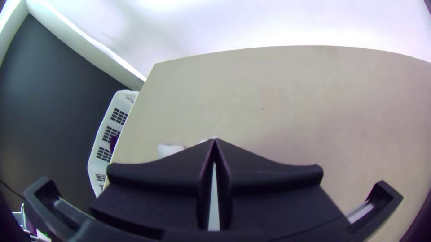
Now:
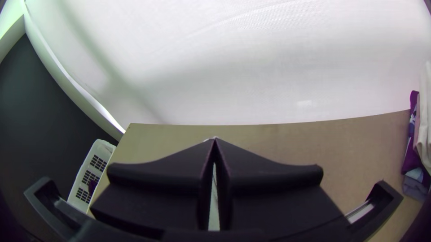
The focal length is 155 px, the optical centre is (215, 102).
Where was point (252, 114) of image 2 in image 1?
[296, 40]
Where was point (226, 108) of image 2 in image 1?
[267, 32]
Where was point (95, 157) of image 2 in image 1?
[116, 110]
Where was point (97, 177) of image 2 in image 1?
[118, 132]
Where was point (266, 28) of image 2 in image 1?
out of view
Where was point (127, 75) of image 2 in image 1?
[150, 8]
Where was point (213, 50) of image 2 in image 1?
out of view
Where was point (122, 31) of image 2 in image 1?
out of view
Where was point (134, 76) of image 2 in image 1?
[158, 7]
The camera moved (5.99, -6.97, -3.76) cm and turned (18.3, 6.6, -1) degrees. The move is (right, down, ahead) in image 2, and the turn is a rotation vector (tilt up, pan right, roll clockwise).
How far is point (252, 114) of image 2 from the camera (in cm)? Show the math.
Same point in image 1: (296, 40)
Lens distortion: too large to triangulate
Depth by eye ≈ 40.9 cm
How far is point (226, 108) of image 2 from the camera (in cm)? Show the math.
Same point in image 1: (267, 32)
Lens distortion: too large to triangulate
Depth by eye ≈ 42.9 cm
